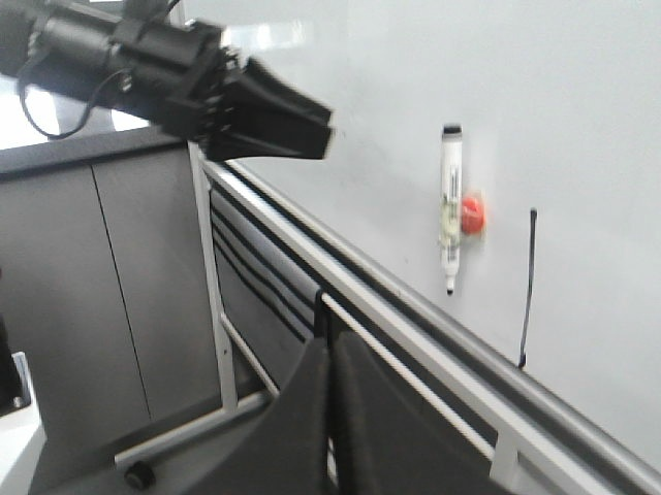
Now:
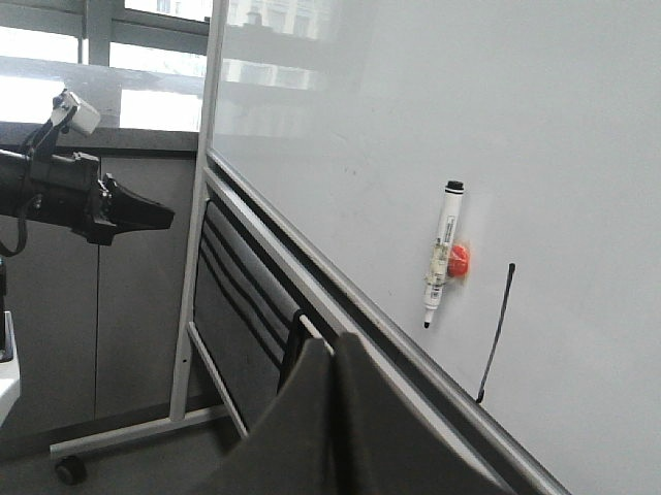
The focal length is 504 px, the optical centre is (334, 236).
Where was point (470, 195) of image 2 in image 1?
[471, 137]
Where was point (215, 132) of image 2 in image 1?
hidden
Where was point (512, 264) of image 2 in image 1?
[533, 211]
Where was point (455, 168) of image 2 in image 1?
[450, 110]
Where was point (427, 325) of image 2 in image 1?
[450, 292]
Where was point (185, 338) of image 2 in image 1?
[220, 330]
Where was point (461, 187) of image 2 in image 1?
[458, 130]
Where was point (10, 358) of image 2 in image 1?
[28, 403]
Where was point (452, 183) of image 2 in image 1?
[448, 127]
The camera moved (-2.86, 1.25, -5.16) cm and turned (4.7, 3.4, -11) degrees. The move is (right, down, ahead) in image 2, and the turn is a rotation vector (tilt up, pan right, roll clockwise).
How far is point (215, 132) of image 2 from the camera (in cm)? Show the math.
In image 1: hidden, so can't triangulate
Depth ≈ 96.0 cm
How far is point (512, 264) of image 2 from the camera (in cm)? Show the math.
In image 1: (533, 211)
Lens distortion: small
Without the rotation = (533, 211) rotated by (-4.7, -3.4, 11) degrees = (497, 287)
Disparity in y = 287 − 264 = 23 px
Pixels from centre = 287 − 236 = 51 px
Depth = (focal length × move down − pixels from centre × move ahead) / disparity = (504 × 1.25 − 51 × (-5.16)) / 23 = (630 − (-263.16)) / 23 = 893.16 / 23 = 38.8 cm
